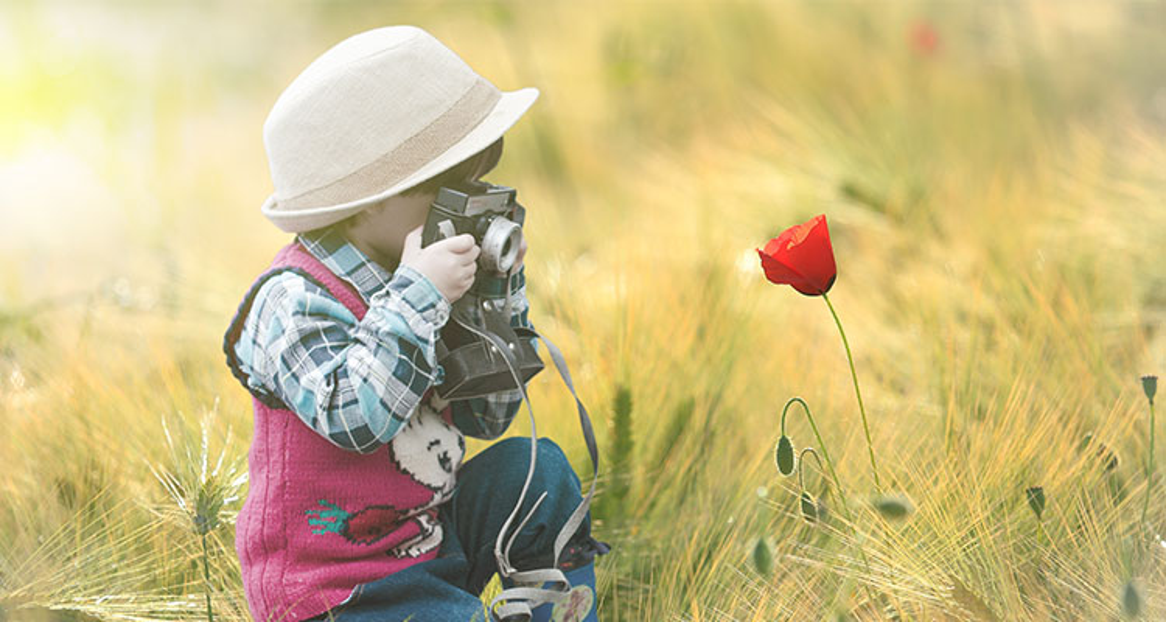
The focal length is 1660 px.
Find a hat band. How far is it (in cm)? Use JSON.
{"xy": [404, 153], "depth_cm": 145.6}
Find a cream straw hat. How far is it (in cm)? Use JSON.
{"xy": [377, 123], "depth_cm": 144.7}
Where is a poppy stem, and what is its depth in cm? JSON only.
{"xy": [832, 476], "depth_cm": 148.1}
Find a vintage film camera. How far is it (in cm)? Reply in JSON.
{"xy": [485, 293], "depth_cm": 147.4}
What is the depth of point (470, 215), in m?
1.422
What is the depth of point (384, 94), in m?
1.454
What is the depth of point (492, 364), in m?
1.454
